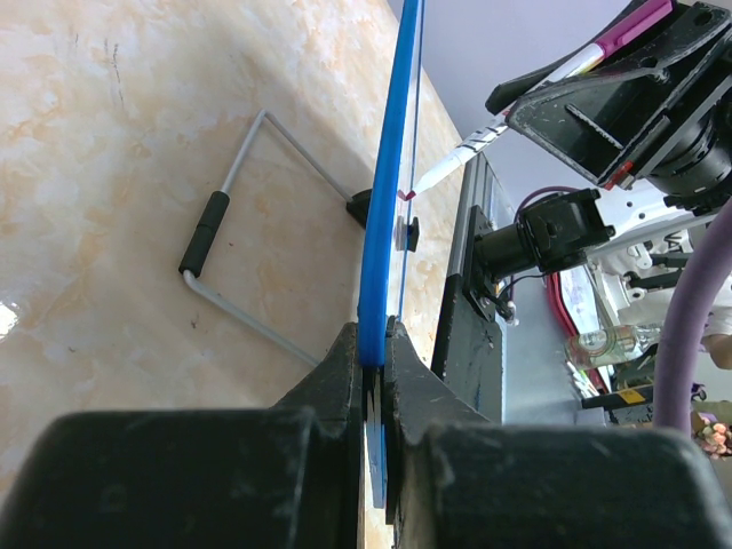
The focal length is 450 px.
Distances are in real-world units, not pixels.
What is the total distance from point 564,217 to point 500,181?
385 millimetres

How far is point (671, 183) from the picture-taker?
0.317 metres

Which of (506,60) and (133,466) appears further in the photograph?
(506,60)

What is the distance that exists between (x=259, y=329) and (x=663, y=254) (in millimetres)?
1572

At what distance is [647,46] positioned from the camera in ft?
0.772

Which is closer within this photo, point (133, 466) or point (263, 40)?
point (133, 466)

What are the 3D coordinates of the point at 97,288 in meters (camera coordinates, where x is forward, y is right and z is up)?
(0.180, -0.111, -0.006)

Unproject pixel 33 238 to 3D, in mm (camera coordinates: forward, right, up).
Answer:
(167, -128, 14)

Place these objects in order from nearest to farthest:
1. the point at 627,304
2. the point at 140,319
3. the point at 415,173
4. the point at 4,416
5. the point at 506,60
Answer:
1. the point at 4,416
2. the point at 140,319
3. the point at 415,173
4. the point at 506,60
5. the point at 627,304

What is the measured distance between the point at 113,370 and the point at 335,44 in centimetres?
39.3

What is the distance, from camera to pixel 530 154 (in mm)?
830

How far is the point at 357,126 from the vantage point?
433 millimetres

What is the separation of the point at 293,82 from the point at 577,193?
34.2 cm

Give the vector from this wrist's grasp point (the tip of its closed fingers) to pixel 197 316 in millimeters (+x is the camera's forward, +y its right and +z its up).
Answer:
(66, -85, -1)

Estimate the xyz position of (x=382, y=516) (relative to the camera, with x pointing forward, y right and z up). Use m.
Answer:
(0.067, 0.002, -0.036)

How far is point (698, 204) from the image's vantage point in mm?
347

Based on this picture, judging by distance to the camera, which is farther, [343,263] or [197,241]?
[343,263]

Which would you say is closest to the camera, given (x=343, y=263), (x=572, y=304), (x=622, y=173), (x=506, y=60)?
(x=622, y=173)

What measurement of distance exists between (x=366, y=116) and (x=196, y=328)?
0.320 meters

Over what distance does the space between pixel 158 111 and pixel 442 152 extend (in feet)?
1.518

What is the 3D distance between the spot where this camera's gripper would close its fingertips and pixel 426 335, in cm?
27.2

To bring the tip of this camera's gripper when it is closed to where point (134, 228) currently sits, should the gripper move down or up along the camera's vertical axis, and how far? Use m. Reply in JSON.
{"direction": "up", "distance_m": 0.041}

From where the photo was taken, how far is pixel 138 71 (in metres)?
0.232

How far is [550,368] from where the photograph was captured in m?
0.731

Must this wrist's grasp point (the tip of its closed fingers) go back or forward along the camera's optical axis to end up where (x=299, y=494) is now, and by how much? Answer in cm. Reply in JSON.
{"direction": "back", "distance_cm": 11.4}

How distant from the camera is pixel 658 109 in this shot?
0.242 m

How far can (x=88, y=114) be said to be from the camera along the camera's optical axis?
0.658ft
